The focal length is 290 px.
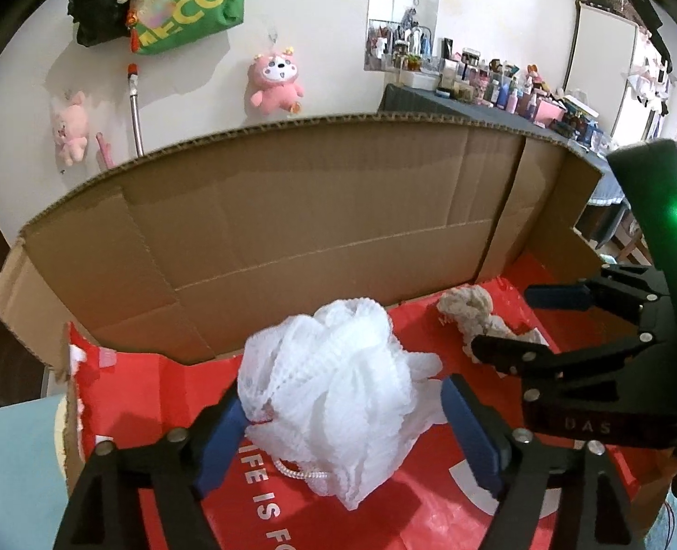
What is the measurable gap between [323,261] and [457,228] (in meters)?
0.090

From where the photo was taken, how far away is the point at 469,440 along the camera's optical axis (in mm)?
72

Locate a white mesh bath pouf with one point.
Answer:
[335, 398]

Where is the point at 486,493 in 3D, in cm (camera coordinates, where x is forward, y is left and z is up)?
(11.3, -8.6, -12.5)

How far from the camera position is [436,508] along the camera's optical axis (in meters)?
0.110

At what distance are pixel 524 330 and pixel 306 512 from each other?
21.1 cm

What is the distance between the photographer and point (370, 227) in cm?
14.8

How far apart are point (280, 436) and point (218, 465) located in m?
0.029

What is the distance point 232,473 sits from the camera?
124mm

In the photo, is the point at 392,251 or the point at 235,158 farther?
the point at 392,251

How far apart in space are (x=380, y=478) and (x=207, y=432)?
73mm

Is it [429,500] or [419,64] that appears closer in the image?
[429,500]

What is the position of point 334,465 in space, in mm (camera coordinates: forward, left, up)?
(89, 2, -70)

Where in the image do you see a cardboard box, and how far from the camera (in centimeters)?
(302, 221), 13.1 centimeters

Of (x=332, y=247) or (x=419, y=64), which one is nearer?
(x=332, y=247)

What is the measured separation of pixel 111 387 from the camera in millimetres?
115

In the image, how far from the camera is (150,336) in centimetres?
13.9

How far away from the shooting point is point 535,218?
7.72 inches

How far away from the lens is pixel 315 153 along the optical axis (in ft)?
0.358

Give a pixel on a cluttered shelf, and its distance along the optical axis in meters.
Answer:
(497, 91), 0.886 meters
